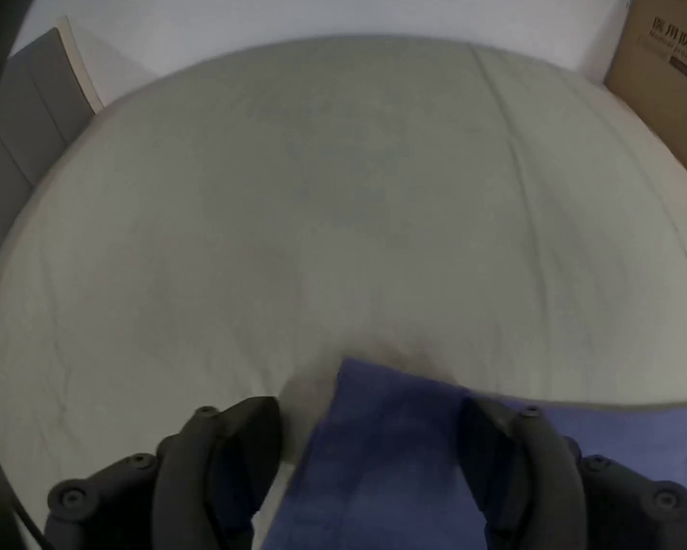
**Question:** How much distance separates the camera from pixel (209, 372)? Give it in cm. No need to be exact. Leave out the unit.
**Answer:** 11

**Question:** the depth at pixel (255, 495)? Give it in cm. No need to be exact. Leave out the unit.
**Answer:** 7

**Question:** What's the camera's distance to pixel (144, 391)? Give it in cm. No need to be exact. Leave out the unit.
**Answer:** 11

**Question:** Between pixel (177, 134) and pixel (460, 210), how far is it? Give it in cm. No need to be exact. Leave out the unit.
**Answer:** 29

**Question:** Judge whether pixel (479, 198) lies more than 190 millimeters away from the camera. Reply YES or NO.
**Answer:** NO

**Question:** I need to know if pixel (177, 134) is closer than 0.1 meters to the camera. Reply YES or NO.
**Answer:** NO

